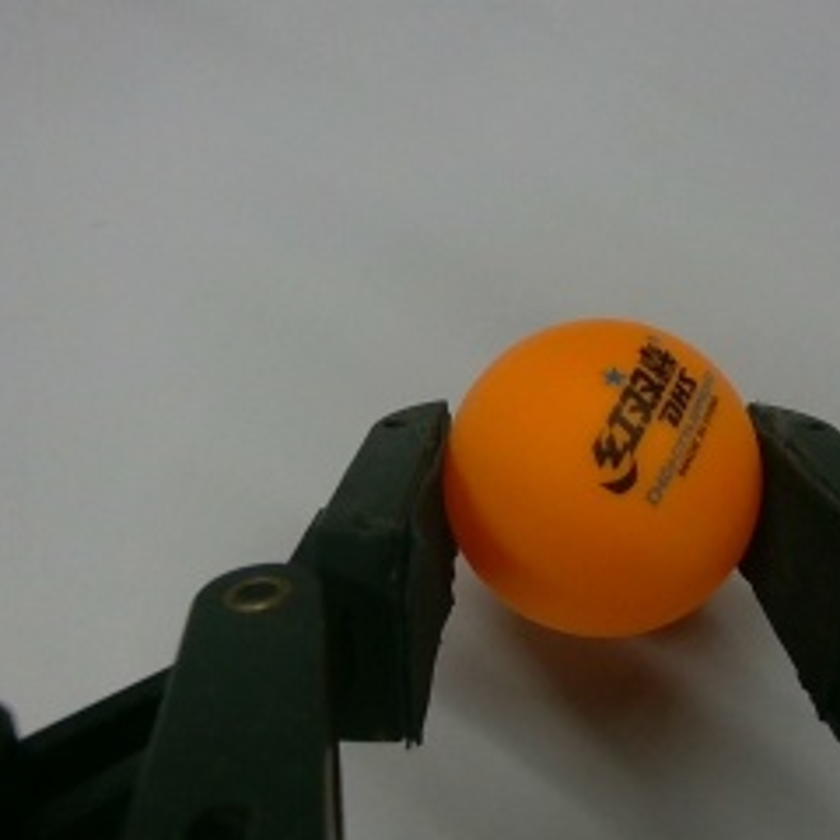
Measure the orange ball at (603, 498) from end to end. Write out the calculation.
Physical span: about 3.4 cm
Opposite edges: (603, 320), (603, 635)
Apparent span = 635 - 320 = 315 px
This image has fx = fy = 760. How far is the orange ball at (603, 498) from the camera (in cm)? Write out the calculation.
Depth = focal length * physical span / apparent span = 760 * 3.4 / 315 = 8.2 cm
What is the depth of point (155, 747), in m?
0.05
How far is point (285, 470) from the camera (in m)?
0.13
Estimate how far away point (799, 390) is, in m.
0.14
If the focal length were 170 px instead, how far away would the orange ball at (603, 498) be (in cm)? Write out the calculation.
Depth = focal length * physical span / apparent span = 170 * 3.4 / 315 = 1.8 cm
